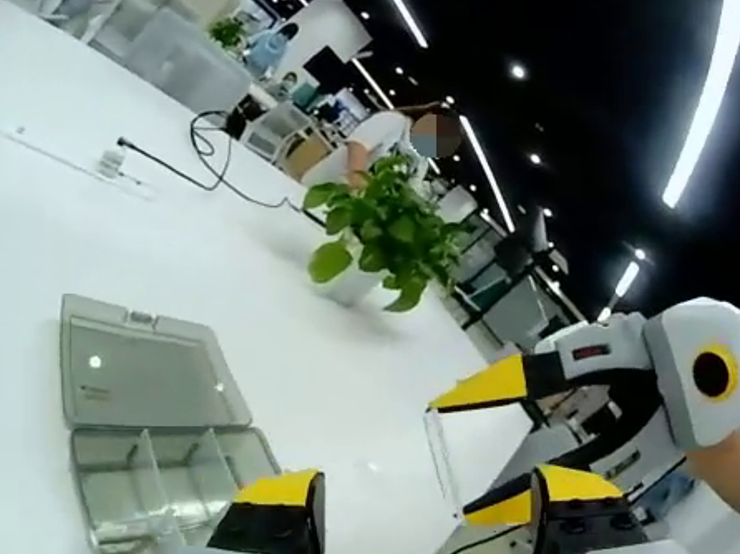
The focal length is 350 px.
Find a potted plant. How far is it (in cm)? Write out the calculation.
Location: (392, 238)
Edge pixels: (309, 269), (439, 217)
Apparent size = √((439 − 309)² + (269 − 217)²) = 140 px
Physical size ≈ 27.2 cm
Distance = focal length × physical size / apparent size = 350 × 27.2 / 140 = 68.0 cm
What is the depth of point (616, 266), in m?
4.652
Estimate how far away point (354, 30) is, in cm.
411.0
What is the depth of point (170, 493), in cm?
17.9
